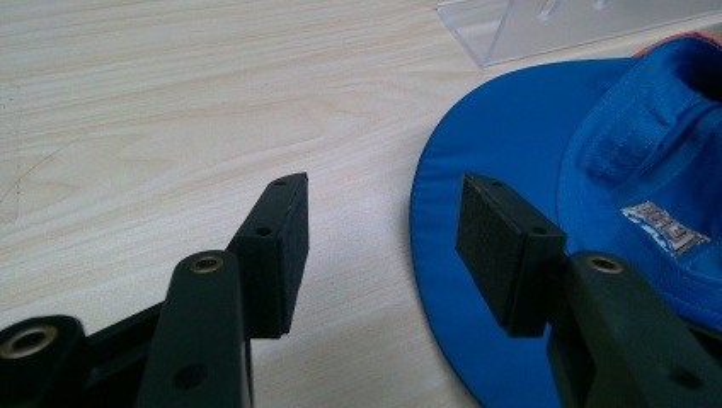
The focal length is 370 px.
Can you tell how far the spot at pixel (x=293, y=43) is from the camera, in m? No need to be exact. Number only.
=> 0.22
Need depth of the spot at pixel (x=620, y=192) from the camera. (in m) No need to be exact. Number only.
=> 0.17
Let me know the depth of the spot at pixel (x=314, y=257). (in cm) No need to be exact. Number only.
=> 16
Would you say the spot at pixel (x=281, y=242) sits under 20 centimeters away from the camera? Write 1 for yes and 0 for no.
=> 1
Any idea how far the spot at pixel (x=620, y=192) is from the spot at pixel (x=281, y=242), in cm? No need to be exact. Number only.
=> 16
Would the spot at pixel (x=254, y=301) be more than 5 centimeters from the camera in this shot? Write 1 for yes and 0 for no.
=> 1
